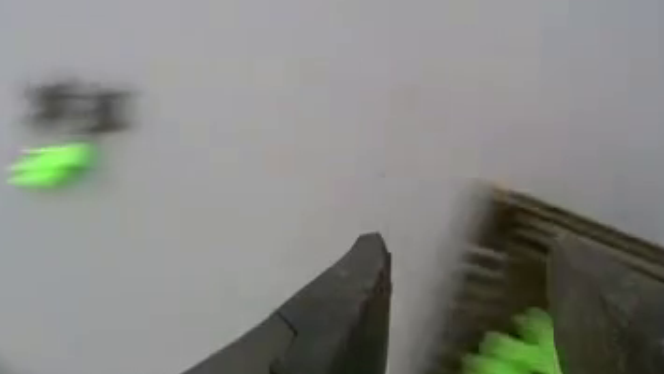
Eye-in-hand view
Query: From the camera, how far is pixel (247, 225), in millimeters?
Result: 274 mm
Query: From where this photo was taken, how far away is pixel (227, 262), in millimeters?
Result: 275 mm
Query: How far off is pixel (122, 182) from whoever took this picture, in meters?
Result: 0.296 m
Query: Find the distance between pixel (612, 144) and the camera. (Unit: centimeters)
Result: 22.7 cm
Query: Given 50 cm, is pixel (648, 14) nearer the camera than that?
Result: yep
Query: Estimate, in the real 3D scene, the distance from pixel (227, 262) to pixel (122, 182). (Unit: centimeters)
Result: 6.6 cm
